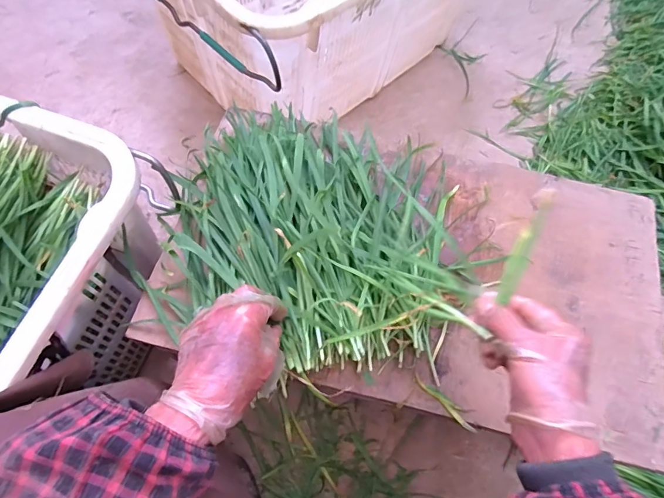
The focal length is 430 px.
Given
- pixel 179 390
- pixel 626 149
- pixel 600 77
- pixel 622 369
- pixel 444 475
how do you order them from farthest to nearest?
pixel 600 77
pixel 626 149
pixel 444 475
pixel 622 369
pixel 179 390

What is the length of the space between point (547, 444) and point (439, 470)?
0.425 metres

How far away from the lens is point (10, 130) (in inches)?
19.55

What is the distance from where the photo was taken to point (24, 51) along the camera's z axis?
93.5 cm

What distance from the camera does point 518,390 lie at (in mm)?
329

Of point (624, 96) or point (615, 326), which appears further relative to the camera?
point (624, 96)

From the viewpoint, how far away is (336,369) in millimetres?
487

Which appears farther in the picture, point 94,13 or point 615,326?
point 94,13

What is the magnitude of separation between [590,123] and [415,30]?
17.24 inches

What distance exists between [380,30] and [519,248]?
55.5cm

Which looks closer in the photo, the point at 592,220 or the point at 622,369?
the point at 622,369

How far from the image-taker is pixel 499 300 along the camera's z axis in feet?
1.270

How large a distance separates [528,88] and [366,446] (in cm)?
87.1

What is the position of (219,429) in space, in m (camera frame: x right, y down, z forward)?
(-0.084, 0.135, 0.323)

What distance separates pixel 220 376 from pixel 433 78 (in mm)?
892

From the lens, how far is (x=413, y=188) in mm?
585

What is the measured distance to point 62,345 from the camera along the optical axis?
469mm

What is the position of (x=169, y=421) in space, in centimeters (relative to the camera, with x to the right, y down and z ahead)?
(-11.9, 12.6, 31.4)

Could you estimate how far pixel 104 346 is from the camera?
1.827ft

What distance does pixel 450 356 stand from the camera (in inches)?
19.65

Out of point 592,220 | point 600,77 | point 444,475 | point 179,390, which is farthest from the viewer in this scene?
point 600,77

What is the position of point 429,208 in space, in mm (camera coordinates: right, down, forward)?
(132, -55, 579)

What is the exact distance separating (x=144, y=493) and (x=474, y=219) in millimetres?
472
